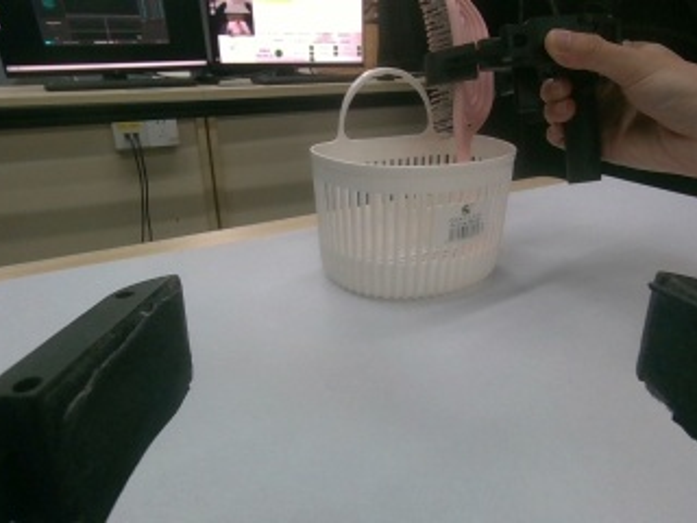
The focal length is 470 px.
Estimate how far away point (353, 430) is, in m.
0.230
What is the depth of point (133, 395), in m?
0.073
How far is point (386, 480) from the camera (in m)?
0.202
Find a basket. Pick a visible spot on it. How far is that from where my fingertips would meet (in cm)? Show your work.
Where the fingertips would meet: pixel (406, 293), depth ≈ 11.4 cm
Basket: pixel (408, 205), depth ≈ 31.6 cm
Ahead = object depth − fingertip depth = 31.6 − 11.4 = 20.2 cm
Right of the fingertips ≈ 1.8 cm
Down from the fingertips ≈ -4.5 cm
Distance = √(ahead² + right² + down²) = √(20.2² + 1.8² + (-4.5)²) = 20.8 cm
